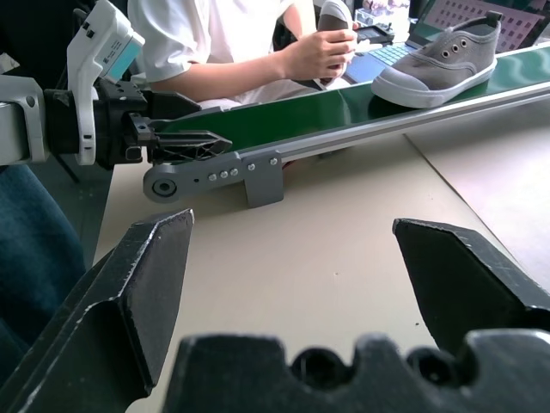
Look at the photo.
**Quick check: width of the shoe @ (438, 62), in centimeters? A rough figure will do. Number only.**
6

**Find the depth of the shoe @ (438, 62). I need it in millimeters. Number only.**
329

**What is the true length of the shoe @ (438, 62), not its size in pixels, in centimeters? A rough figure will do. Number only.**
13

